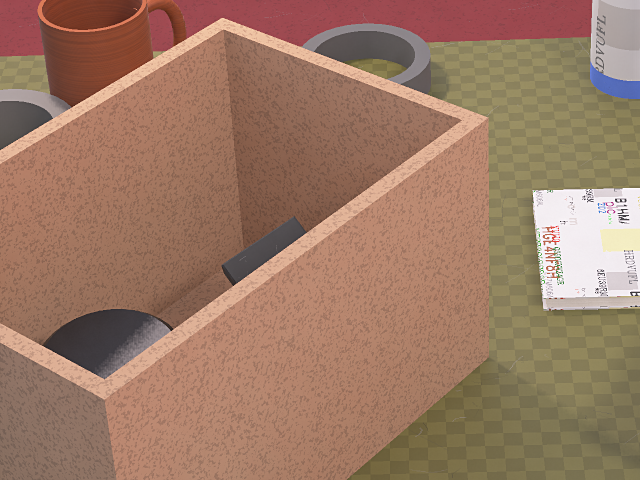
the spot at <493, 133> z-depth (centimeters) = 137.8
the spot at <378, 216> ↔ the spot at <127, 312> distance (centimeters) = 17.1
camera-to-spot at <127, 312> distance (centimeters) = 110.4
